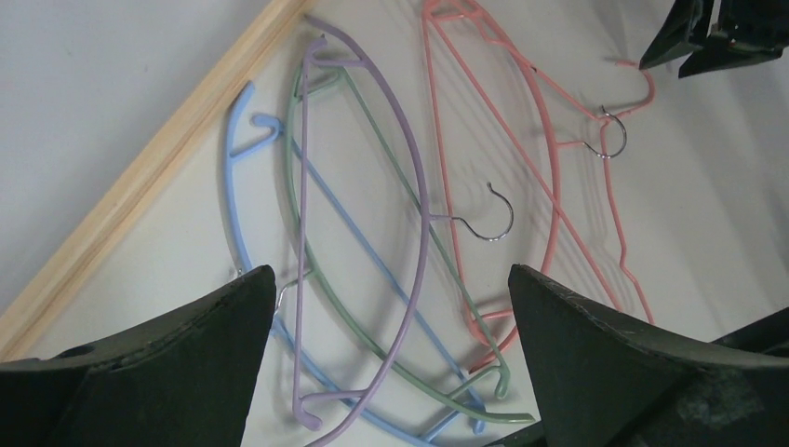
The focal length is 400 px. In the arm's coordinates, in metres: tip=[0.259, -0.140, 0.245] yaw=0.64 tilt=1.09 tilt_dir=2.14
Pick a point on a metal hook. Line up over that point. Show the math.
Metal hook: at (450, 218)
Going straight down, the gripper lands at: (366, 293)
Error right in the image ≈ 0.083 m
Error up in the image ≈ 0.073 m
Image right, in the arm's axes = (cos(yaw), sin(yaw)) = (cos(0.64), sin(0.64)) = (0.802, 0.597)
Image up, in the arm's axes = (-sin(yaw), cos(yaw)) = (-0.597, 0.802)
Move = error right * image right + error up * image up = 0.083 * (0.802, 0.597) + 0.073 * (-0.597, 0.802) = (0.023, 0.108) m
Target = tip + move = (0.259, -0.140) + (0.023, 0.108) = (0.282, -0.032) m
Distance to move = sqrt(0.023^2 + 0.108^2) = 0.110 m
Lined up before the move (within 0.02 m)? 0.110 >= 0.02, so no
